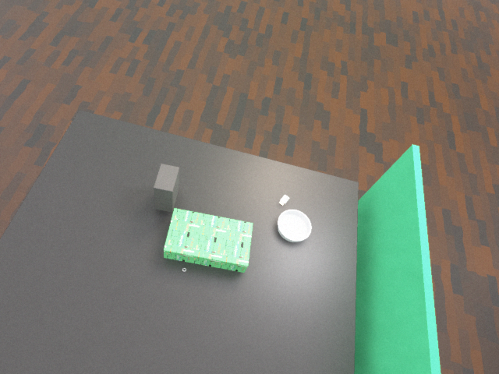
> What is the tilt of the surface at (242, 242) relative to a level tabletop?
0°
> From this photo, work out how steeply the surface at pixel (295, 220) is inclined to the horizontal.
1°
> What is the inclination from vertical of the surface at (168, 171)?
90°
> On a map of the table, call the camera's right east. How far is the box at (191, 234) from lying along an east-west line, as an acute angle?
6°
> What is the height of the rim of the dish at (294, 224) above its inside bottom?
0.021 m
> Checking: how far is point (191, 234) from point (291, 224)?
0.330 m
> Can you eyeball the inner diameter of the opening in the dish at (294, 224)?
0.098 m
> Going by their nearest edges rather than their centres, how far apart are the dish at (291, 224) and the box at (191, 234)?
0.088 m
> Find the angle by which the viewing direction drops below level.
57°
